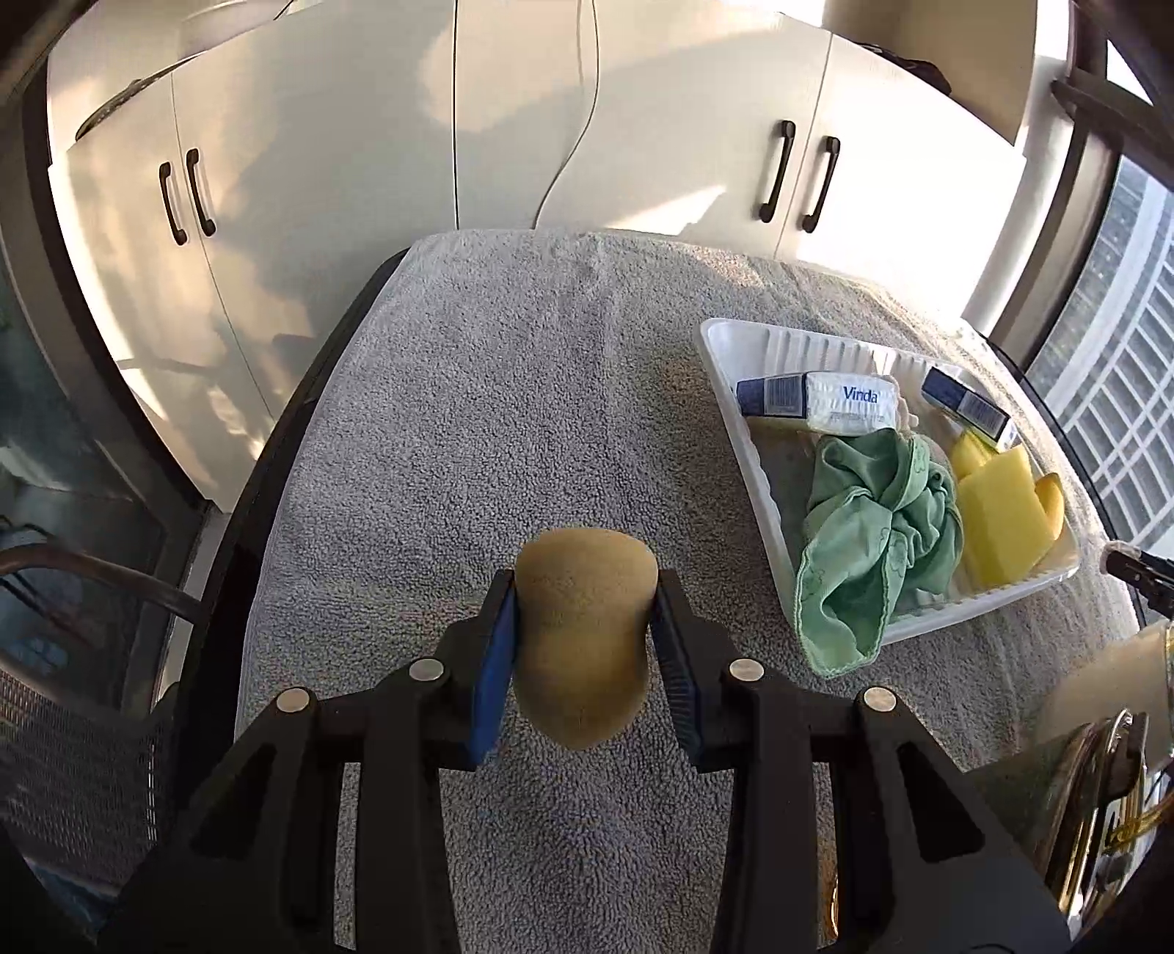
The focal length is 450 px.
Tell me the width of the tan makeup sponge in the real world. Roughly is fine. 3 cm.
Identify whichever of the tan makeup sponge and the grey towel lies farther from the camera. The grey towel.
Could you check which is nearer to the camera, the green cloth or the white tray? The green cloth.
